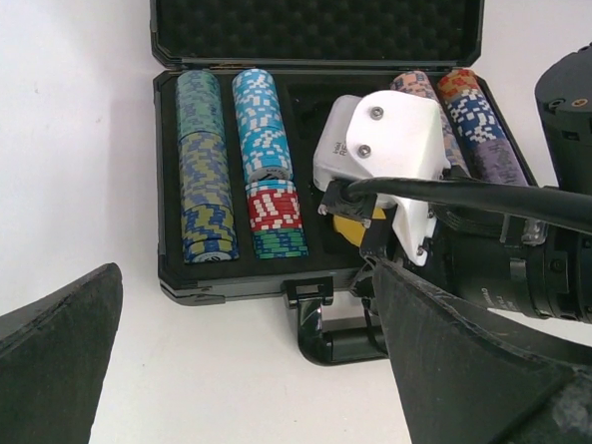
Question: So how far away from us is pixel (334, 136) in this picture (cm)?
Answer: 19.3 cm

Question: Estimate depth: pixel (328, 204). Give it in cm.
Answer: 20.0 cm

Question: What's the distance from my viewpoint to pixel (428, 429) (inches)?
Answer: 4.3 in

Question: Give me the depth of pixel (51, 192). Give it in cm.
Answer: 35.3 cm

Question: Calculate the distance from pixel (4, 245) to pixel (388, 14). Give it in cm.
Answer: 39.3 cm

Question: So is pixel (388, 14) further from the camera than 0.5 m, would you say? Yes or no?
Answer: No

